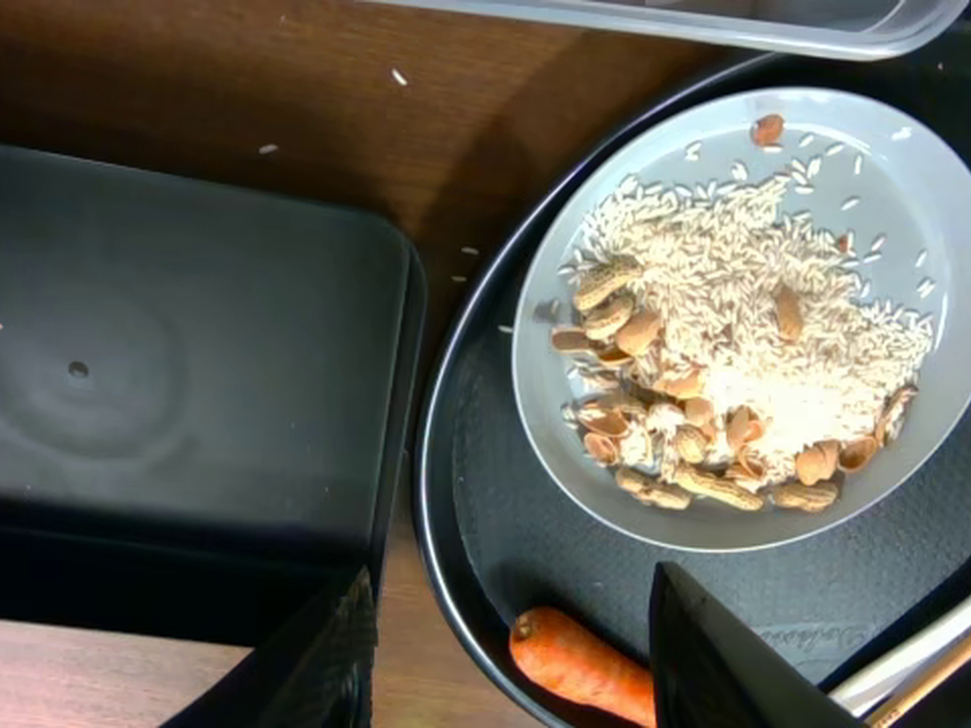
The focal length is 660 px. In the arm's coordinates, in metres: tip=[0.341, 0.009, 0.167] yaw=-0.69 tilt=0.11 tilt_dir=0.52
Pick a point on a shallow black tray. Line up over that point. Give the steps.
Shallow black tray: at (144, 330)
Going straight down, the gripper lands at: (499, 304)
Offset right in the picture ≈ -0.141 m
Offset up in the picture ≈ -0.014 m
Picture right, in the arm's axes = (cos(yaw), sin(yaw)) = (cos(-0.69), sin(-0.69)) = (0.771, -0.637)
Picture up, in the arm's axes = (-sin(yaw), cos(yaw)) = (0.637, 0.771)
Move = offset right × picture right + offset up × picture up = -0.141 × (0.771, -0.637) + (-0.014) × (0.637, 0.771) = (-0.118, 0.079) m
Goal = tip + move = (0.341, 0.009) + (-0.118, 0.079) = (0.223, 0.088) m
Distance to move = √((-0.118)² + 0.079²) = 0.142 m
Lined up to begin with (within 0.02 m)? 0.142 ≥ 0.02, so no
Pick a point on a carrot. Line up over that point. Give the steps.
Carrot: at (567, 660)
Going straight down, the gripper lands at: (499, 304)
Offset right in the picture ≈ 0.031 m
Offset up in the picture ≈ -0.164 m
Picture right, in the arm's axes = (cos(yaw), sin(yaw)) = (cos(-0.69), sin(-0.69)) = (0.771, -0.637)
Picture up, in the arm's axes = (-sin(yaw), cos(yaw)) = (0.637, 0.771)
Move = offset right × picture right + offset up × picture up = 0.031 × (0.771, -0.637) + (-0.164) × (0.637, 0.771) = (-0.081, -0.146) m
Goal = tip + move = (0.341, 0.009) + (-0.081, -0.146) = (0.260, -0.137) m
Distance to move = √((-0.081)² + (-0.146)²) = 0.167 m
Lined up to begin with (within 0.02 m)? 0.167 ≥ 0.02, so no
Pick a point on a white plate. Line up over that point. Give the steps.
White plate: at (923, 209)
Going straight down, the gripper lands at: (499, 304)
Offset right in the picture ≈ 0.158 m
Offset up in the picture ≈ 0.037 m
Picture right, in the arm's axes = (cos(yaw), sin(yaw)) = (cos(-0.69), sin(-0.69)) = (0.771, -0.637)
Picture up, in the arm's axes = (-sin(yaw), cos(yaw)) = (0.637, 0.771)
Move = offset right × picture right + offset up × picture up = 0.158 × (0.771, -0.637) + 0.037 × (0.637, 0.771) = (0.145, -0.072) m
Goal = tip + move = (0.341, 0.009) + (0.145, -0.072) = (0.486, -0.063) m
Distance to move = √(0.145² + (-0.072)²) = 0.162 m
Lined up to begin with (within 0.02 m)? 0.162 ≥ 0.02, so no
